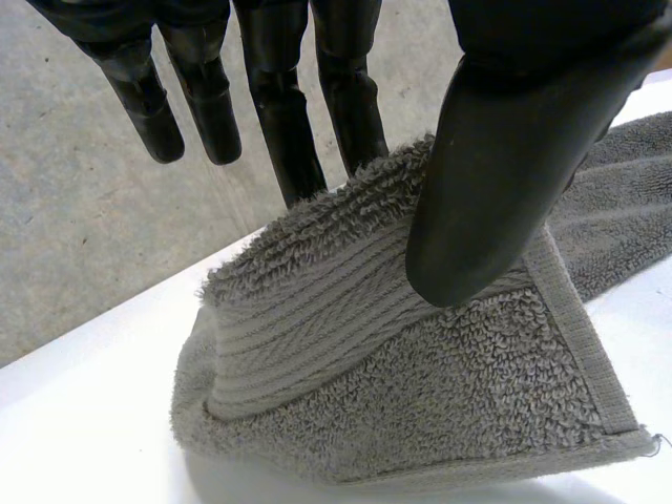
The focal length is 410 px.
How far is the spot at pixel <13, 254> from me, looking through this camera, in centimetres?
That's 51.3 cm.
need distance the spot at pixel <194, 205> to the spot at pixel <156, 225>
Report lengths in centimetres.
My estimate is 6.2 cm.
Which is further off, the spot at pixel <112, 279> or the spot at pixel <445, 71>?
The spot at pixel <445, 71>, I'd say.
Which of these is closer to the viewer: the spot at pixel <194, 205> or the spot at pixel <21, 90>?
Going with the spot at pixel <21, 90>.
So how far away from us is the spot at pixel <156, 225> in this picture, in centimetres?
Close to 60.1 cm.
what is distance of the spot at pixel <82, 77> to the camera
Report lengths in centimetres.
That's 53.1 cm.
